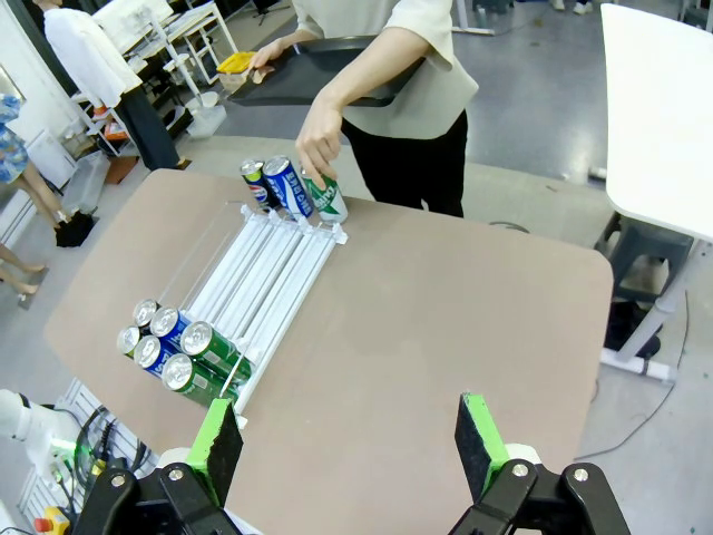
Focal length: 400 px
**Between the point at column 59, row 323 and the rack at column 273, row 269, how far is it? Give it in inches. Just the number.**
25.5

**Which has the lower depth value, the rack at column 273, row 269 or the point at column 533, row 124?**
rack at column 273, row 269

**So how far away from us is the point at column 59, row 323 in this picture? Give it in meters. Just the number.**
0.848

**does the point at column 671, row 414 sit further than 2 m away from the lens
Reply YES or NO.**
NO

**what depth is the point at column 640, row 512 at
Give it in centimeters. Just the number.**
97.4

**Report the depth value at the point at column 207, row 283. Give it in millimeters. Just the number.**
755

